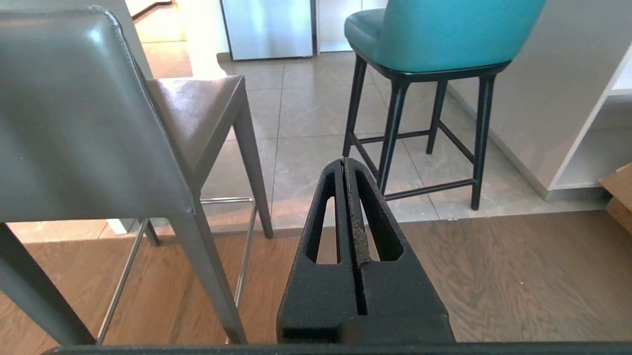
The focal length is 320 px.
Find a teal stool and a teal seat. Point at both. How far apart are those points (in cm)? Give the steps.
Teal stool: at (440, 41), depth ≈ 72.0 cm
Teal seat: at (420, 36), depth ≈ 71.1 cm
Offset across the image ≈ 4.9 cm
Depth offset = 72.0 − 71.1 = 0.9 cm
Distance = √(offset across the image² + depth offset²) = √(4.9² + 0.9²) = 5.0 cm
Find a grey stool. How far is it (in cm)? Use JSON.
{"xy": [112, 136], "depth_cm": 35.7}
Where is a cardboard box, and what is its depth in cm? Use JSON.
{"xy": [617, 183], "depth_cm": 101.3}
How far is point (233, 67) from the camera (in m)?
2.381
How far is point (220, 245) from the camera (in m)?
1.086
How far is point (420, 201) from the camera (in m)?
1.219
